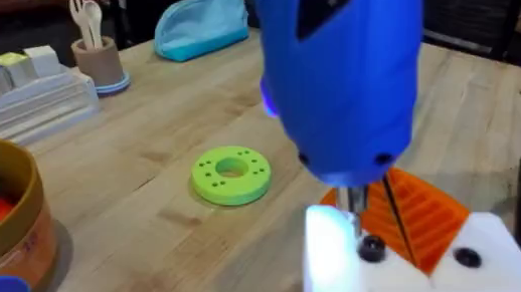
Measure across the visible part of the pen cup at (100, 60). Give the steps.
Physical size ~ 5.5 cm
Endpoints: (79, 67), (117, 56)
Size in pixels = sqrt((117 - 79)**2 + (67 - 56)**2) = 40 px
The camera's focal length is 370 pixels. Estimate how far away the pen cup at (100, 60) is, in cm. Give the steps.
Depth = focal length * physical size / size in pixels = 370 * 5.5 / 40 = 50.9 cm
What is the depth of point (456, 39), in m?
1.611
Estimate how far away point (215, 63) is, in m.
0.684
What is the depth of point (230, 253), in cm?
34.7
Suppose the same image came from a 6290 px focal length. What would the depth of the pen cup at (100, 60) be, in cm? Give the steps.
Depth = focal length * physical size / size in pixels = 6290 * 5.5 / 40 = 864.9 cm
